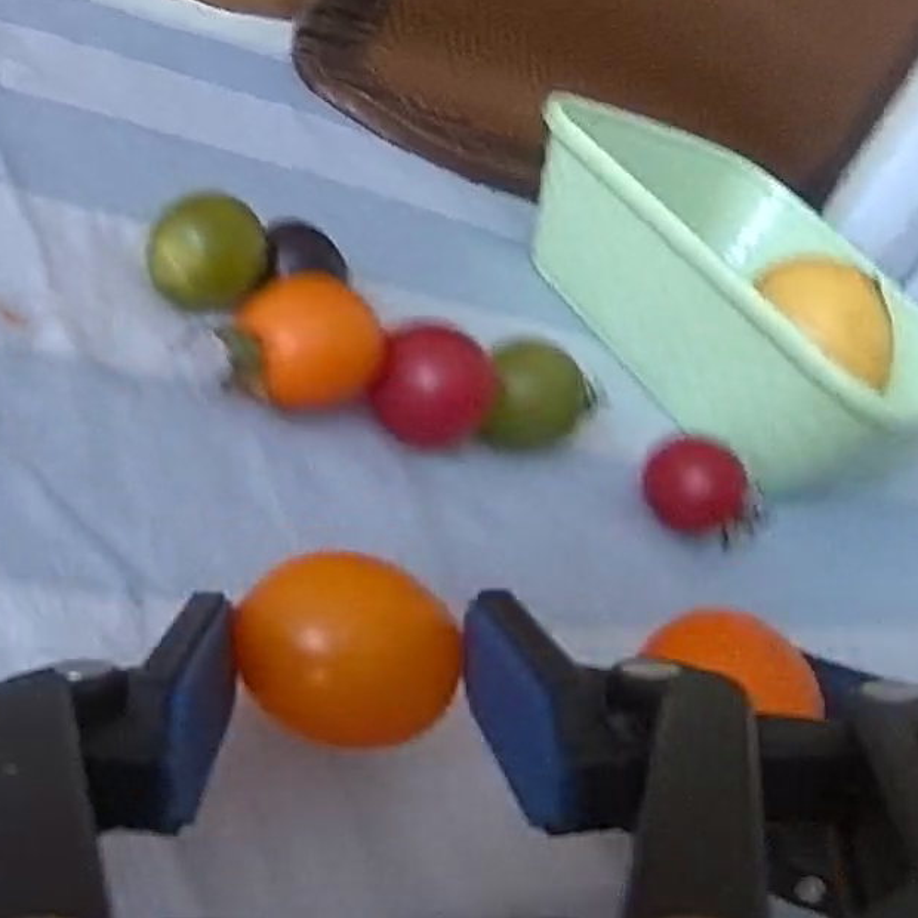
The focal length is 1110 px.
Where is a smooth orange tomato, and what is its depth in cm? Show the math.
Location: (348, 652)
Opposite edges: (348, 551), (348, 749)
Apparent size = 749 - 551 = 198 px
Real size ≈ 2.8 cm
Distance from the camera = focal length · real size / apparent size = 1110 · 2.8 / 198 = 15.7 cm
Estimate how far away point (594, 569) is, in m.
0.261
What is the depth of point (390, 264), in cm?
33.9
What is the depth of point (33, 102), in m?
0.311
